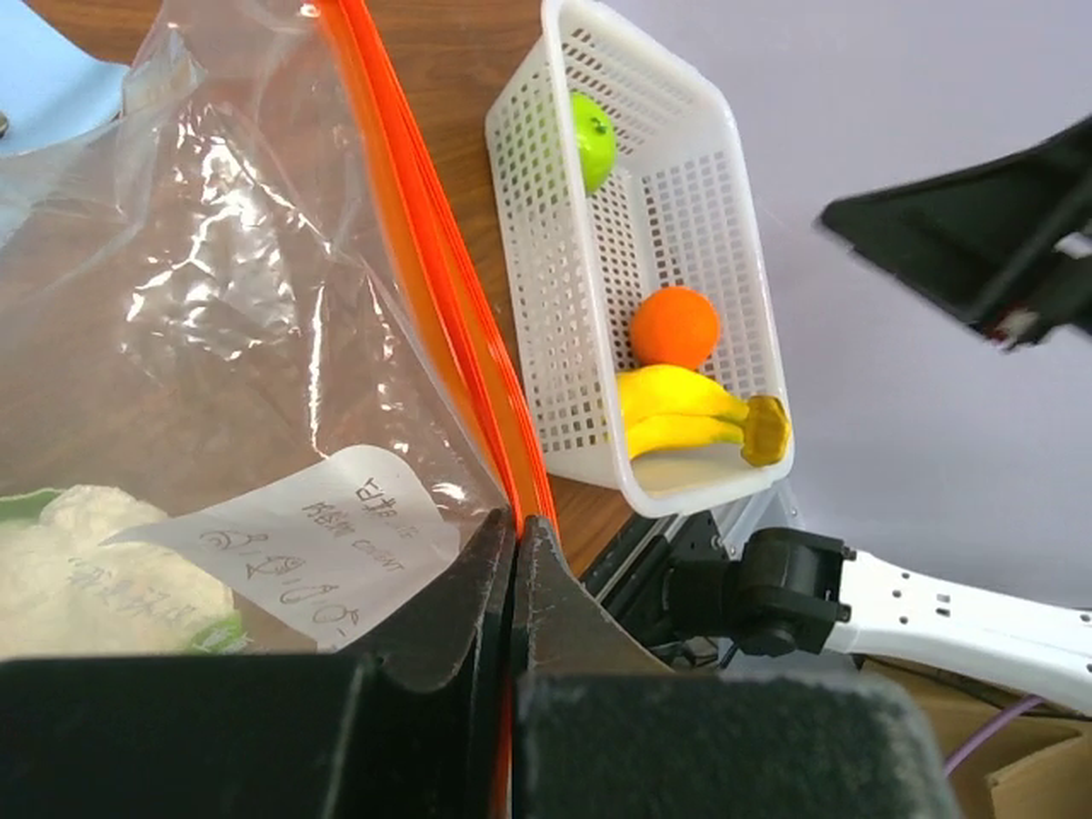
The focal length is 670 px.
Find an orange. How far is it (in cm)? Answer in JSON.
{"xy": [673, 328], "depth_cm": 54.8}
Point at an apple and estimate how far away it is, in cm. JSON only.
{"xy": [598, 144], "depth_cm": 47.2}
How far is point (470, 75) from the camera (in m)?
0.498
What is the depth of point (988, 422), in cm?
64.7
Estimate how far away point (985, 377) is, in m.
0.632
